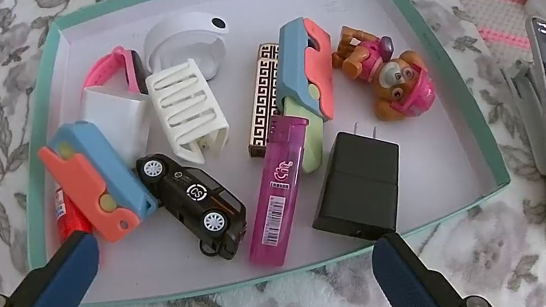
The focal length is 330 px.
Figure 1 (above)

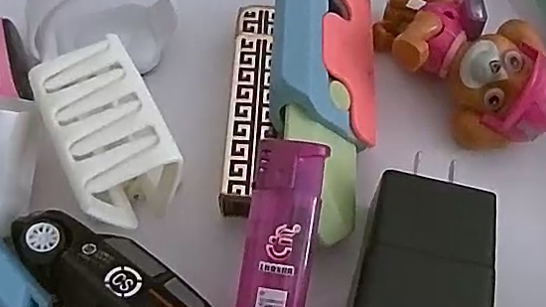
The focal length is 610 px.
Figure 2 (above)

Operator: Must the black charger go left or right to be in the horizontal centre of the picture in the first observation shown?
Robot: left
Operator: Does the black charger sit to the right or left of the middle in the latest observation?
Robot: right
